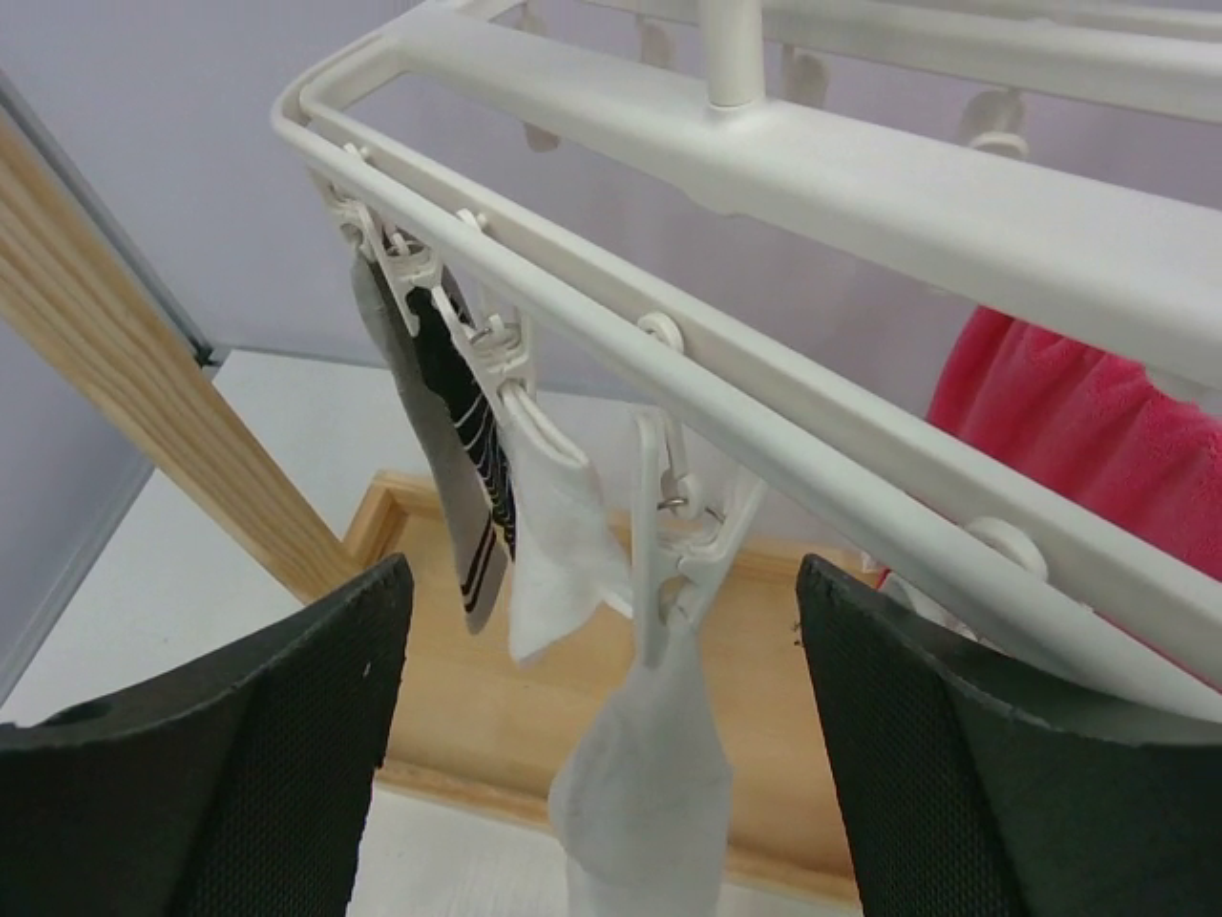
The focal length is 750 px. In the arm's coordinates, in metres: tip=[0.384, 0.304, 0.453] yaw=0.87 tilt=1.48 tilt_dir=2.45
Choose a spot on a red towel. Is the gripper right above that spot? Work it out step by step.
Red towel: at (1058, 409)
Where the gripper would land: (660, 857)
Offset right in the image ≈ 0.182 m
Offset up in the image ≈ 0.126 m
Image right, in the arm's axes = (cos(yaw), sin(yaw)) = (cos(0.87), sin(0.87)) = (0.645, 0.764)
Image up, in the arm's axes = (-sin(yaw), cos(yaw)) = (-0.764, 0.645)
Move = offset right * image right + offset up * image up = 0.182 * (0.645, 0.764) + 0.126 * (-0.764, 0.645) = (0.021, 0.220) m
Goal = tip + move = (0.384, 0.304) + (0.021, 0.220) = (0.405, 0.524) m
Distance to move = sqrt(0.021^2 + 0.220^2) = 0.221 m
Lined up (within 0.02 m)? 0.221 >= 0.02, so no
